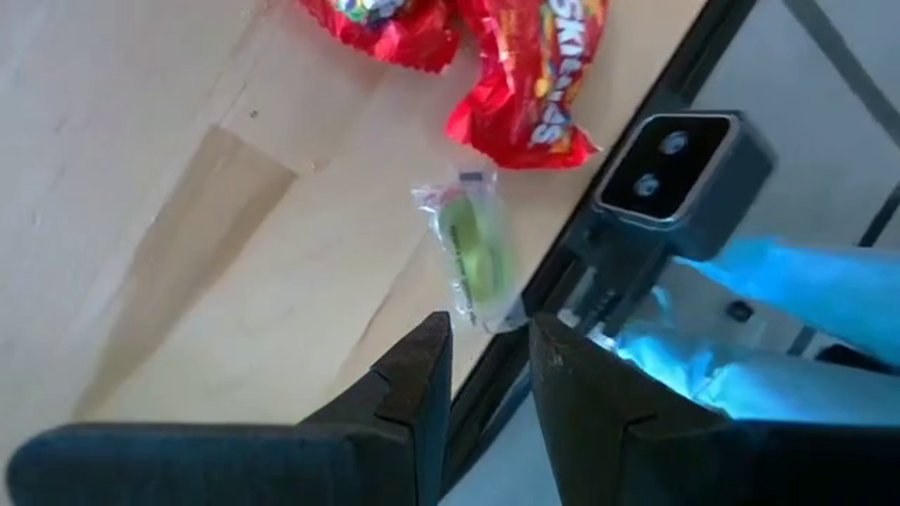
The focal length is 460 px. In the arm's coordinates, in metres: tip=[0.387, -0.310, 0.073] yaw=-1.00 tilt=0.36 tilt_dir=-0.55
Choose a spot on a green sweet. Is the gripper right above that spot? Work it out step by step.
Green sweet: pixel (476, 259)
Where the gripper would land: (416, 269)
Gap right in the picture ≈ 0.025 m
Gap up in the picture ≈ 0.003 m
Picture right, in the arm's axes = (cos(yaw), sin(yaw)) = (cos(-1.00), sin(-1.00)) = (0.540, -0.841)
Picture up, in the arm's axes = (-sin(yaw), cos(yaw)) = (0.841, 0.540)
Move = gap right × picture right + gap up × picture up = 0.025 × (0.540, -0.841) + 0.003 × (0.841, 0.540) = (0.016, -0.019) m
Goal = tip + move = (0.387, -0.310) + (0.016, -0.019) = (0.403, -0.329) m
Length of the move = √(0.016² + (-0.019)²) = 0.025 m
Lined up (within 0.02 m)? 0.025 ≥ 0.02, so no
